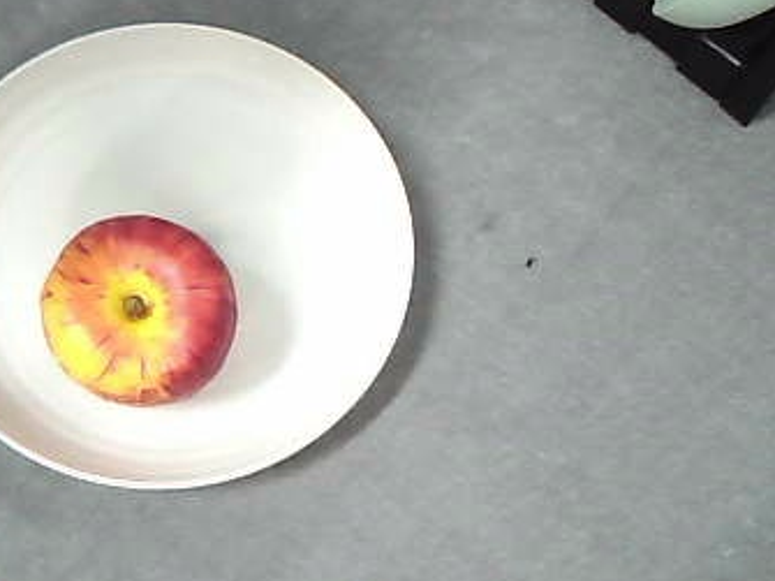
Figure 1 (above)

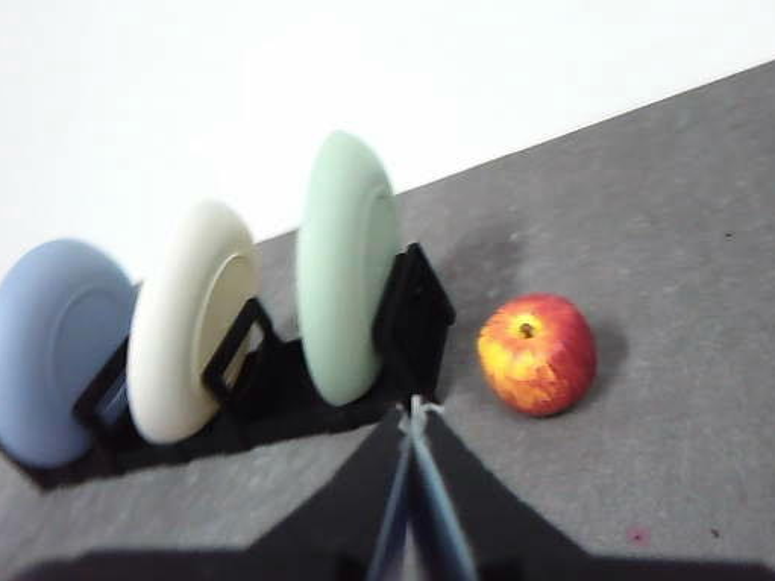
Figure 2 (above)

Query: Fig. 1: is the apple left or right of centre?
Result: Left
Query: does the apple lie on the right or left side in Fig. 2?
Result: Right
